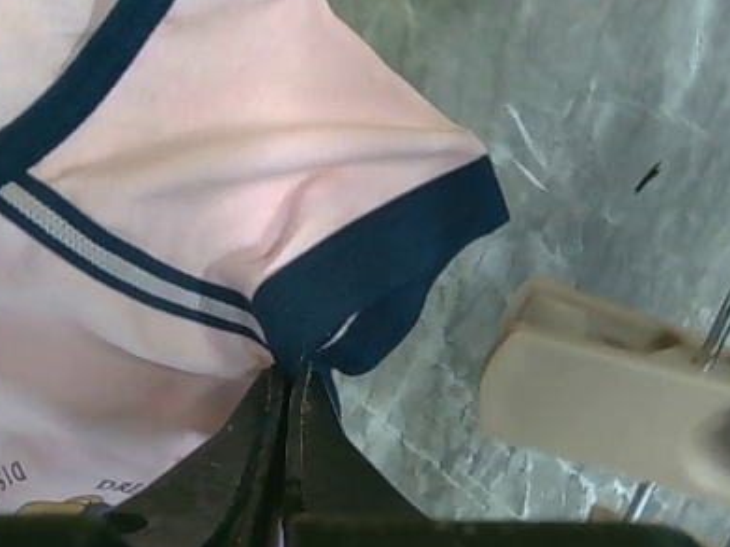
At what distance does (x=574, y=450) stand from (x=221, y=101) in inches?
3.67

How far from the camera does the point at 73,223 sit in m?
0.142

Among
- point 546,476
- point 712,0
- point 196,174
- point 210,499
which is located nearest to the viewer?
point 210,499

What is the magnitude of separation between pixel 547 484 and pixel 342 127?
17.1 centimetres

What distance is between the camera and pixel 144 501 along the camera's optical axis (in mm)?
80

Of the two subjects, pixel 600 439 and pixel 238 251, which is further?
pixel 238 251

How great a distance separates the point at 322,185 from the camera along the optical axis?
156mm

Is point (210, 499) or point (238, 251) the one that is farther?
point (238, 251)

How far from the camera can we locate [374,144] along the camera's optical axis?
15.6cm

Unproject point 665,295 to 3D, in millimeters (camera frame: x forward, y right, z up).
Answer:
(263, 104, -8)

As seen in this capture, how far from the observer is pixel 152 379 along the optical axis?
0.521 feet

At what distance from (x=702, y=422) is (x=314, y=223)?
3.21 inches

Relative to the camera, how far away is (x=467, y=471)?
24.1cm

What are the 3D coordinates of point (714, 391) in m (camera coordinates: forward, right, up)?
(0.112, 0.052, -0.018)

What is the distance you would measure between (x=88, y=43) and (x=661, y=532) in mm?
131

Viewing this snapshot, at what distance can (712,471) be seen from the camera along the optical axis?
11.6 cm

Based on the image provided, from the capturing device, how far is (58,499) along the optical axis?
0.518 ft

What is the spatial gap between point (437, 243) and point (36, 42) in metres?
0.088

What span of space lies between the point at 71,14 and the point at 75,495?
0.334 ft

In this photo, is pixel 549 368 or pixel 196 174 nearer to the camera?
pixel 549 368

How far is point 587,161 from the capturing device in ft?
0.711

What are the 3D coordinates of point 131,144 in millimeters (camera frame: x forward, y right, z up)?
(143, -46, 26)

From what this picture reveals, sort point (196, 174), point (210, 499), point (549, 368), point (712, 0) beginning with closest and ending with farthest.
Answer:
point (210, 499), point (549, 368), point (196, 174), point (712, 0)
